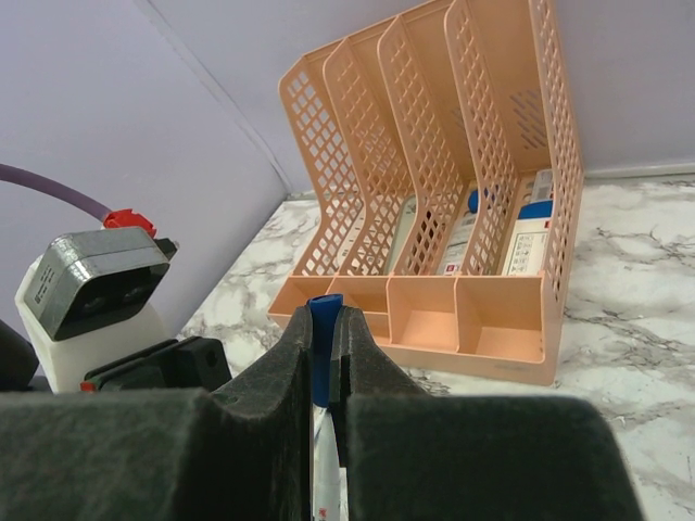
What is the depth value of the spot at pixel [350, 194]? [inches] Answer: 27.2 in
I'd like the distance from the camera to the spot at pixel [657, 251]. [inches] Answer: 17.4 in
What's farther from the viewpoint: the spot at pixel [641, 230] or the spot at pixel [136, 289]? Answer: the spot at pixel [641, 230]
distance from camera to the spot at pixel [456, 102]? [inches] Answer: 21.7 in
